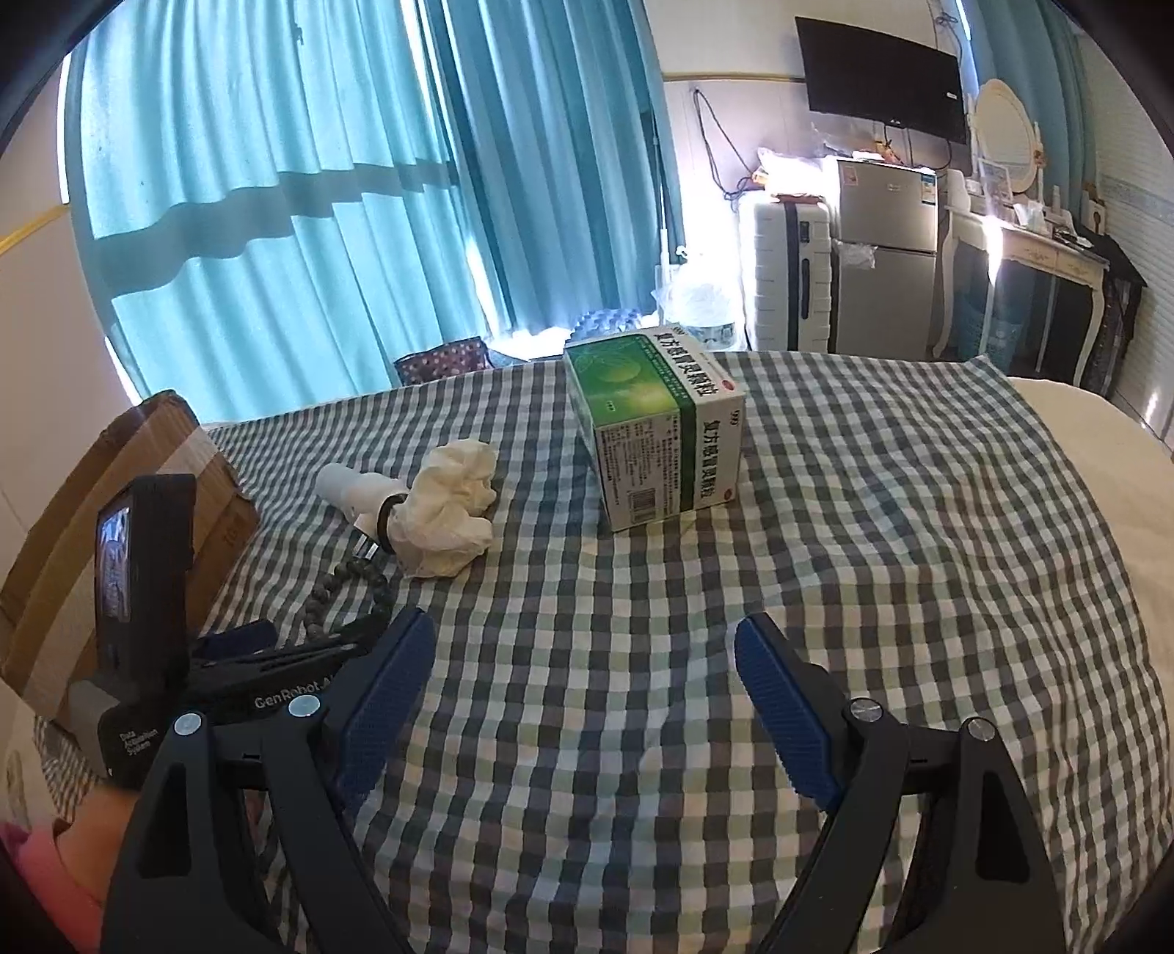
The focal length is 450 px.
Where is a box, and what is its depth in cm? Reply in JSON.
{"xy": [658, 409], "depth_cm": 19.9}
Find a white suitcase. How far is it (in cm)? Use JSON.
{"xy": [784, 236], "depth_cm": 113.8}
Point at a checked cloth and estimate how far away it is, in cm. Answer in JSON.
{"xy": [585, 783], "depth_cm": 15.2}
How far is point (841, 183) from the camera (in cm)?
97.3
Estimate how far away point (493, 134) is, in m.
1.43
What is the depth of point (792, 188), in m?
1.12
